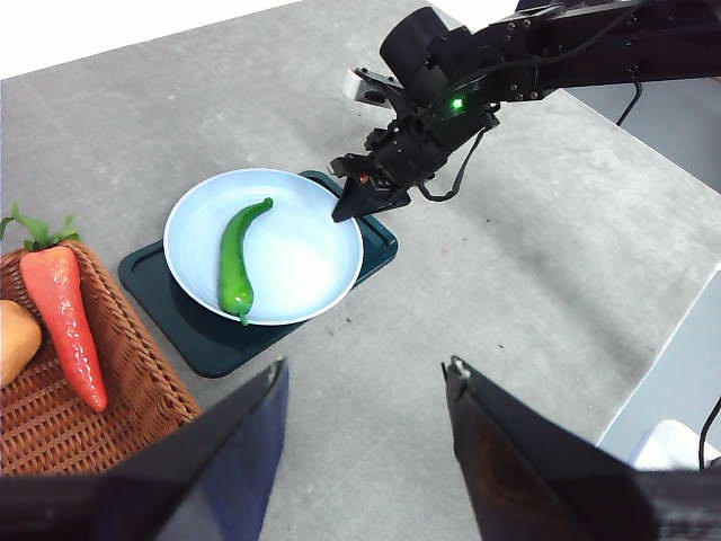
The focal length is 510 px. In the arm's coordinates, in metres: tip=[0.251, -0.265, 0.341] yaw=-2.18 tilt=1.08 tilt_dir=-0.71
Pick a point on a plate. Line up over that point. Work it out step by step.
Plate: pixel (304, 272)
Going straight down, the gripper lands: below the picture
Error right in the picture ≈ -0.015 m
Error up in the picture ≈ 0.293 m
Picture right, in the arm's axes = (cos(yaw), sin(yaw)) = (cos(-2.18), sin(-2.18)) = (-0.572, -0.820)
Picture up, in the arm's axes = (-sin(yaw), cos(yaw)) = (0.820, -0.572)
Move = error right × picture right + error up × picture up = -0.015 × (-0.572, -0.820) + 0.293 × (0.820, -0.572) = (0.249, -0.155) m
New position = tip + move = (0.251, -0.265) + (0.249, -0.155) = (0.500, -0.420) m
Distance to move = √(0.249² + (-0.155)²) = 0.293 m
Lined up already (within 0.02 m)? 0.293 ≥ 0.02, so no
